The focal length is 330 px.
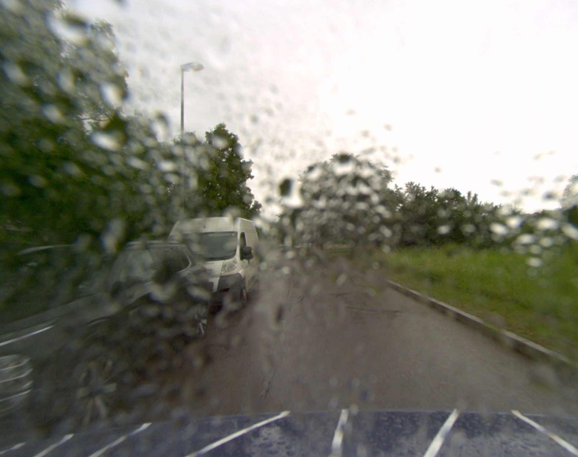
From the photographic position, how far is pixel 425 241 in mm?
25595

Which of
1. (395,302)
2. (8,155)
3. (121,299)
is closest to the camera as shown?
(121,299)

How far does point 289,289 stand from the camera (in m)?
12.2

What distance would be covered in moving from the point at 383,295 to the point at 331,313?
9.68 ft

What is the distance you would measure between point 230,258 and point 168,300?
13.2 ft

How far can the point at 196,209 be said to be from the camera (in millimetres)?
15663

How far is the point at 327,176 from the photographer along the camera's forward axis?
24.4 m

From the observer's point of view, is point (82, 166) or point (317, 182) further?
point (317, 182)

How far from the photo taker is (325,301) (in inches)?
369

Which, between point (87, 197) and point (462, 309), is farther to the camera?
point (462, 309)

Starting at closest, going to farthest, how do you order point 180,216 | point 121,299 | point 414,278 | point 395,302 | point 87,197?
point 121,299 → point 87,197 → point 395,302 → point 414,278 → point 180,216

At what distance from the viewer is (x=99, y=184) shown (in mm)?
5732

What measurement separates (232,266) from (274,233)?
6693 cm

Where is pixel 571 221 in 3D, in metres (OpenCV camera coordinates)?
(23.51, -0.70, 23.86)

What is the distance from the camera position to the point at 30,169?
17.8ft

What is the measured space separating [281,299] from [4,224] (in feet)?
20.9

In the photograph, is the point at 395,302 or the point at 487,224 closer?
the point at 395,302

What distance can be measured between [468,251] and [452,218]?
4.41 metres

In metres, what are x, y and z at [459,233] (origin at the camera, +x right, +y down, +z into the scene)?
(13.97, 0.33, 24.96)

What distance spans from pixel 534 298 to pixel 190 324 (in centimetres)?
670

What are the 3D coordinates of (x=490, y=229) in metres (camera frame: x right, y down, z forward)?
(16.62, 0.07, 24.82)

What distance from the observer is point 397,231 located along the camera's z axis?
81.5 ft

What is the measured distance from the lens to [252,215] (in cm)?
3044
